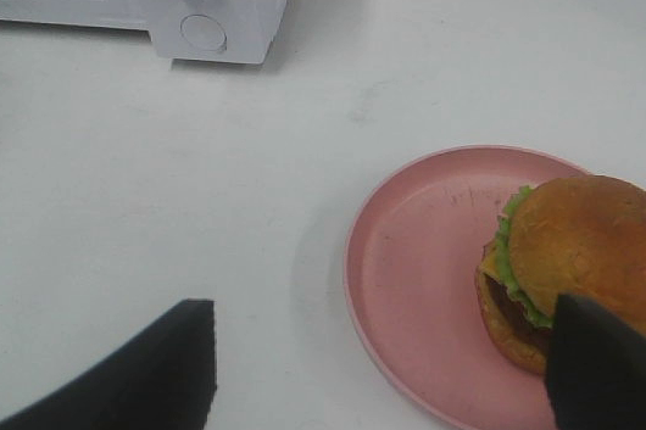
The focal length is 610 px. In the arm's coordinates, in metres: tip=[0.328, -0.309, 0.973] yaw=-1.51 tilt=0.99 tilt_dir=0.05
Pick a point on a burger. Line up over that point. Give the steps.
Burger: at (592, 236)
Going straight down, the gripper lands: below the image
Gap right in the image ≈ 0.114 m
Gap up in the image ≈ 0.115 m
Image right, in the arm's axes = (cos(yaw), sin(yaw)) = (cos(-1.51), sin(-1.51)) = (0.061, -0.998)
Image up, in the arm's axes = (-sin(yaw), cos(yaw)) = (0.998, 0.061)
Move = gap right × image right + gap up × image up = 0.114 × (0.061, -0.998) + 0.115 × (0.998, 0.061) = (0.122, -0.107) m
New position = tip + move = (0.328, -0.309) + (0.122, -0.107) = (0.450, -0.416) m
Length of the move = √(0.122² + (-0.107)²) = 0.162 m
Lined up to begin with (within 0.02 m)? 0.162 ≥ 0.02, so no
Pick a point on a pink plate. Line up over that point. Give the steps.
Pink plate: at (422, 230)
Going straight down, the gripper lands: below the image
Gap right in the image ≈ 0.039 m
Gap up in the image ≈ 0.177 m
Image right, in the arm's axes = (cos(yaw), sin(yaw)) = (cos(-1.51), sin(-1.51)) = (0.061, -0.998)
Image up, in the arm's axes = (-sin(yaw), cos(yaw)) = (0.998, 0.061)
Move = gap right × image right + gap up × image up = 0.039 × (0.061, -0.998) + 0.177 × (0.998, 0.061) = (0.179, -0.028) m
New position = tip + move = (0.328, -0.309) + (0.179, -0.028) = (0.507, -0.337) m
Length of the move = √(0.179² + (-0.028)²) = 0.181 m
Lined up to begin with (within 0.02 m)? 0.181 ≥ 0.02, so no
